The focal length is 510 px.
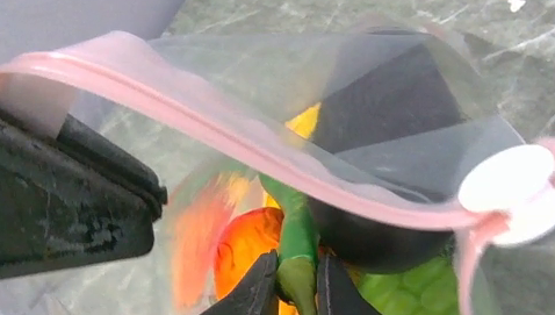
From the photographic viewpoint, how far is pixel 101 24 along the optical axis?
544 mm

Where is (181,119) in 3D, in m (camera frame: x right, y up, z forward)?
(-0.014, 0.006, 0.079)

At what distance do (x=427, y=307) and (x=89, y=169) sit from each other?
14.4 centimetres

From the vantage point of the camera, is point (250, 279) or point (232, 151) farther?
point (250, 279)

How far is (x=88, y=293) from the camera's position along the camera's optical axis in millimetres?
488

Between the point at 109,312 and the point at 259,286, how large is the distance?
0.398m

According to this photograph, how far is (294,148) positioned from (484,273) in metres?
0.255

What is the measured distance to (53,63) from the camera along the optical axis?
0.254 feet

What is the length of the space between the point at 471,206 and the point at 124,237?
0.201 ft

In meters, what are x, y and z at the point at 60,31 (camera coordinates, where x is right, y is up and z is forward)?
(-0.210, 0.121, 0.524)

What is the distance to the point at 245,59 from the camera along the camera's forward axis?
0.480 metres

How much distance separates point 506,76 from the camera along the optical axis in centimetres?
33.6

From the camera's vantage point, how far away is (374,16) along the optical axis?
416 mm

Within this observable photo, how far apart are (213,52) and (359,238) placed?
0.389 m

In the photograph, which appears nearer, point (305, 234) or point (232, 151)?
point (232, 151)

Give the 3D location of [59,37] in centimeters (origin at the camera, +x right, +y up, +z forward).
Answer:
(-21.2, 11.6, 52.5)

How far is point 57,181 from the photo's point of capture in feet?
0.277

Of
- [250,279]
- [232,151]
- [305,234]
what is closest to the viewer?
[232,151]

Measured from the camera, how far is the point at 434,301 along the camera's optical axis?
18.7 centimetres

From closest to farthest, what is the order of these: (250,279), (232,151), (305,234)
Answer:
(232,151) → (250,279) → (305,234)

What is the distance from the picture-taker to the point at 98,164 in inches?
3.61
